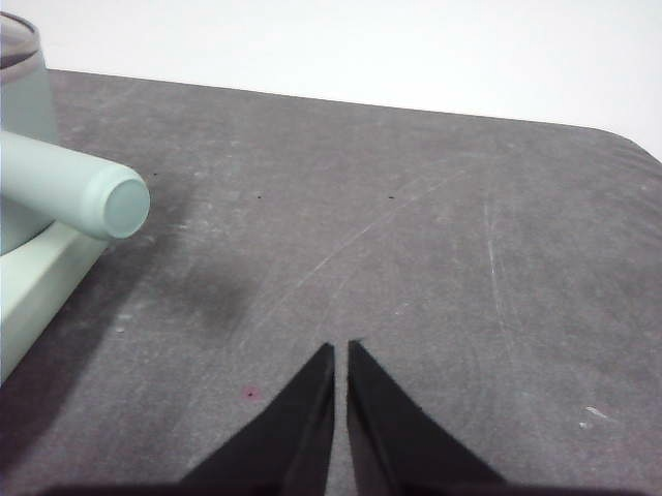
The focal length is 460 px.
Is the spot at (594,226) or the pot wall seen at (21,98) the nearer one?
the pot wall seen at (21,98)
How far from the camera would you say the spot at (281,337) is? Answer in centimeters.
around 28.2 centimeters
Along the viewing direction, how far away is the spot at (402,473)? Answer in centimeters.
around 6.8 centimeters
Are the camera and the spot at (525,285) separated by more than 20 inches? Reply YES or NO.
NO
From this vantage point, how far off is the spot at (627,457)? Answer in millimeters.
around 240 millimeters
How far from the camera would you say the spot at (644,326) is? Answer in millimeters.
around 330 millimeters
